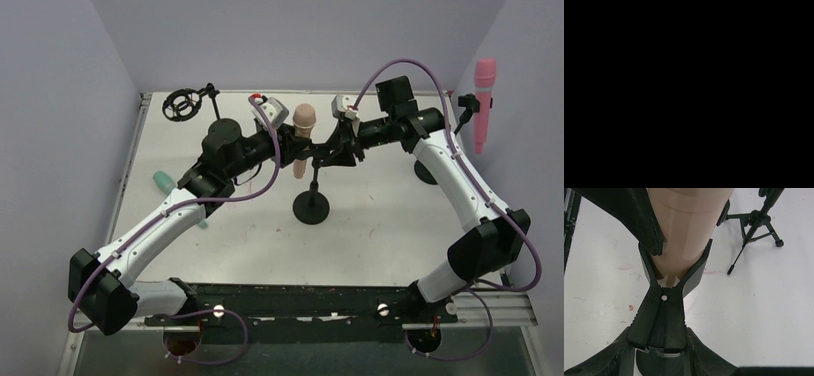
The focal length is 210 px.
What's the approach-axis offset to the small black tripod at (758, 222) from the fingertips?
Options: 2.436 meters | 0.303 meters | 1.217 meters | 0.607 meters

0.303 meters

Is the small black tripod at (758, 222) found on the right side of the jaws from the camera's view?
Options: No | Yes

Yes

